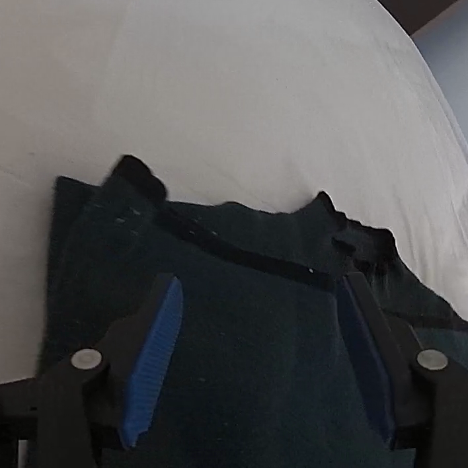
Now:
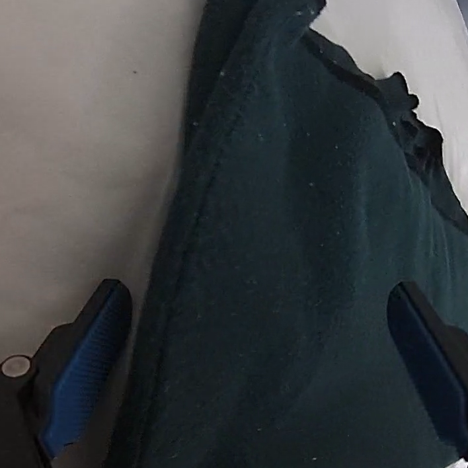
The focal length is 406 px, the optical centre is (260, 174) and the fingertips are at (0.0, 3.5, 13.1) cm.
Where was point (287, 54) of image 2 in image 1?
[121, 265]
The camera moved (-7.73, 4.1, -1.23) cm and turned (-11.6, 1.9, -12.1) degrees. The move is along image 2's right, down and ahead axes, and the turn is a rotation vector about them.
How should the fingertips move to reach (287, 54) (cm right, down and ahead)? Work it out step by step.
In image 1: (121, 265)
Lens distortion: large, but it mostly cancels out here
Corrected for the turn = (121, 265) rotated by (11.6, -1.9, 12.1) degrees = (101, 150)
Shift in x = 101 - 287 = -186 px
Pixels from centre = 101 - 260 = -159 px
Depth = (focal length * move right - pixels from centre * move ahead) / shift = (406 * (-7.73) - (-159) * (-1.23)) / (-186) = (-3138.38 - 195.57) / (-186) = -3333.95 / (-186) = 17.9 cm
Right of the camera ≈ 1.3 cm
Down from the camera ≈ -5.5 cm
Offset = (right, down, depth) - fingertips = (1.3, -5.5, 17.9) - (0.0, 3.5, 13.1) = (1.3, -9.0, 4.8) cm
Would closing now pinch that exact spot? no
